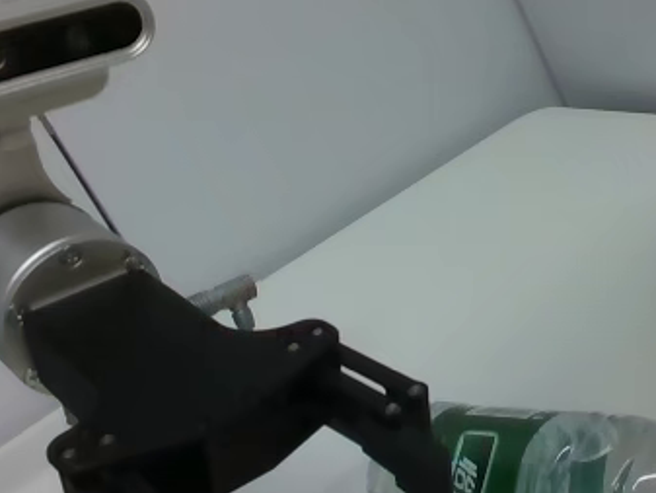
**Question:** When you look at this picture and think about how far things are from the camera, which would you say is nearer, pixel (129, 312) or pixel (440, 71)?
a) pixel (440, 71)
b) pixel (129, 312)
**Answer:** b

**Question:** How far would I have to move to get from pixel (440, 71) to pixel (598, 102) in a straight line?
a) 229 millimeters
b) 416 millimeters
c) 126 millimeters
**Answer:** c

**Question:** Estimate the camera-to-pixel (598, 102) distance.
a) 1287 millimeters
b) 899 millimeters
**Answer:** b

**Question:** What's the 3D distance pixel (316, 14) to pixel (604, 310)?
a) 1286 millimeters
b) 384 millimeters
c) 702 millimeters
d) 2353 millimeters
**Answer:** b

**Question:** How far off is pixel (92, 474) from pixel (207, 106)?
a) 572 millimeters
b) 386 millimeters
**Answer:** a

